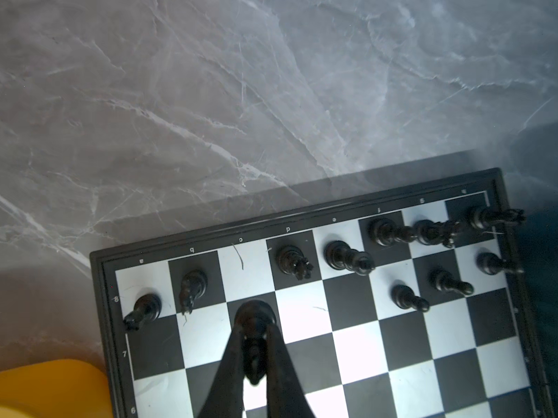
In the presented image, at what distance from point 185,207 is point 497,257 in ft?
0.787

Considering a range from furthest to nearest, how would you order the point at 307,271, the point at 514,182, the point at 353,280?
1. the point at 514,182
2. the point at 353,280
3. the point at 307,271

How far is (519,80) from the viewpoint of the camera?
0.236 m

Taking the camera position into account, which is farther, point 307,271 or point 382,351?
point 382,351

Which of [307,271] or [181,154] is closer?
[307,271]

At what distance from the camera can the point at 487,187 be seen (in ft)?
0.664

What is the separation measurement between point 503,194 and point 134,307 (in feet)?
0.941

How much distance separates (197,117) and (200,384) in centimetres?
18.8

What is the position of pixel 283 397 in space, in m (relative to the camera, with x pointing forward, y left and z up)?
(0.061, -0.001, -0.045)

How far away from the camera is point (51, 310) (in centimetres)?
16.4

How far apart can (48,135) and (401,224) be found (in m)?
0.284

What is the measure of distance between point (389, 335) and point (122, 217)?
0.724 feet

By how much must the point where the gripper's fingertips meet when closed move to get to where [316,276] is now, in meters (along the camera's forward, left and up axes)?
(0.082, -0.037, 0.003)

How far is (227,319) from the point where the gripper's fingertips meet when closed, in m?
0.080

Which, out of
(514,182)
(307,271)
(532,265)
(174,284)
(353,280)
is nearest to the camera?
(307,271)

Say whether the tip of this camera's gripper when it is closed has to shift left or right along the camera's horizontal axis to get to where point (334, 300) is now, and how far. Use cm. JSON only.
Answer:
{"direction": "right", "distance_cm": 5.0}

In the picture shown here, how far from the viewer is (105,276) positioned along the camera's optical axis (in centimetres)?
15.3

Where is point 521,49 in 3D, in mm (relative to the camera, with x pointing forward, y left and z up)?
(238, -223, 138)

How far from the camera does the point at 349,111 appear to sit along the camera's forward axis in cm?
20.9

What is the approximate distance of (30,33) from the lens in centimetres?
16.9

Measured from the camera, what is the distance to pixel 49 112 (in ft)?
0.555

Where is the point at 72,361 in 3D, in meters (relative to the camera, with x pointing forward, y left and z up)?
(0.156, 0.148, -0.103)

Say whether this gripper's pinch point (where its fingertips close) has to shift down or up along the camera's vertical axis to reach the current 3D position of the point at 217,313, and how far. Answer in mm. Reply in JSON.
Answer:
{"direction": "down", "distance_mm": 20}

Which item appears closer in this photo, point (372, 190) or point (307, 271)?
point (307, 271)

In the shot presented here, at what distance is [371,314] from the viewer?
18.2cm

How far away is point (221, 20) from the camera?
0.194 metres

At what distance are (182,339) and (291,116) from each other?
182mm
